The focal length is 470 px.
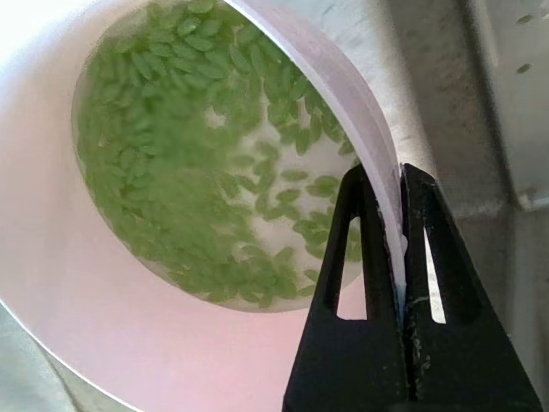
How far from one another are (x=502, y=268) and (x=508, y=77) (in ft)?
0.457

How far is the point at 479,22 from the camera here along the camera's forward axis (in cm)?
31.4

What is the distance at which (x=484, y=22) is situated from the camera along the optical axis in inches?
12.32

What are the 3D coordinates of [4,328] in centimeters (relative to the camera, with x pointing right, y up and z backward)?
(-16.2, -7.5, -30.9)

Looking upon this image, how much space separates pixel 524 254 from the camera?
30.4 cm

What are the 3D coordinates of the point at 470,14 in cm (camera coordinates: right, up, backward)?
(14.1, 13.8, -31.4)

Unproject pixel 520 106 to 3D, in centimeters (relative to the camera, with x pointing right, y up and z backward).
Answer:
(18.2, 7.4, -31.9)

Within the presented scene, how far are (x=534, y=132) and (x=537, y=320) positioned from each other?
14.6 cm

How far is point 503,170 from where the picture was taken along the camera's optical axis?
339 mm

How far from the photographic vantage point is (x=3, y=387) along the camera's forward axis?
32.6 centimetres

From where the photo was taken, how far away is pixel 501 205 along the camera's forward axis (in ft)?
1.137

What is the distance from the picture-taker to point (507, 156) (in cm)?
33.4

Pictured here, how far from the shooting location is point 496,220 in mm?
342

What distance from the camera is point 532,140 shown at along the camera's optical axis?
32.3cm
